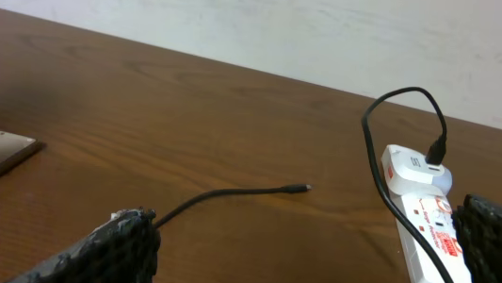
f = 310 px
Operator: I'm trying to figure out which is closer to the gripper's fingertips, the phone at pixel (11, 151) or the socket at pixel (429, 223). Which is it?
Robot: the socket
Operator: so is the charger at pixel (297, 189) more than 18 cm from the fingertips in a straight line or what? Return a boolean.
Robot: true
